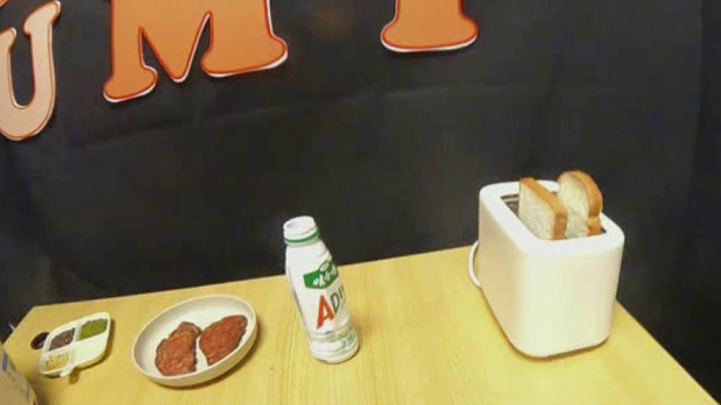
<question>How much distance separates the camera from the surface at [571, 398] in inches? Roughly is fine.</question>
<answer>14 inches</answer>
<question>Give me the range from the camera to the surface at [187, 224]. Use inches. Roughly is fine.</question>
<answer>31 inches</answer>
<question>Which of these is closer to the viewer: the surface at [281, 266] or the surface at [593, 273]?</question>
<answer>the surface at [593, 273]</answer>
